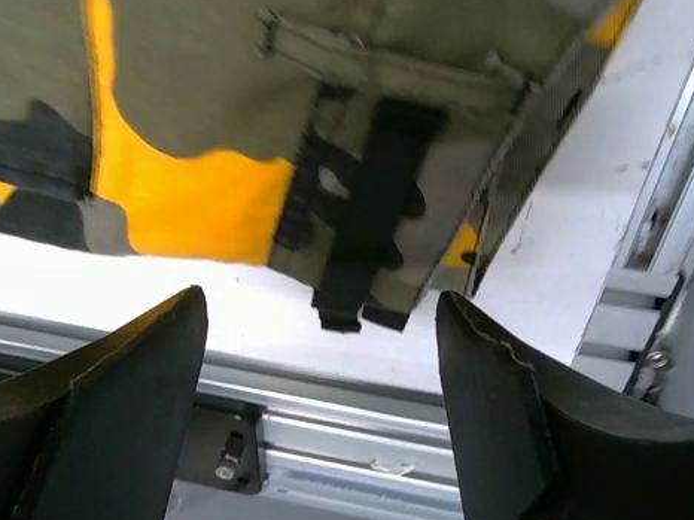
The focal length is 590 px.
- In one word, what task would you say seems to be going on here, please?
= Handling
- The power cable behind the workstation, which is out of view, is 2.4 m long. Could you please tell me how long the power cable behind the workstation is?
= It is 2.4 m long.
- I need to know which of the point at (516, 489) and the point at (264, 233) is farther from the camera.
= point at (264, 233)
- closest to cam between the point at (597, 204) and the point at (93, 94)?
= point at (93, 94)
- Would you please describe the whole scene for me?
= A camouflage-patterned fabric item in olive, orange, black and grey lies on a white surface, with black straps on it. Two dark gripper fingers reach in from the bottom of the view. Silvery metal rails run along the bottom and right side.
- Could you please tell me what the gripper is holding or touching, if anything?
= The gripper doesn't appear to be holding anything; its two dark fingers are open.
- Say which is nearer to the lens: the point at (262, 103) or the black strap located at (368, 222).
= point at (262, 103)
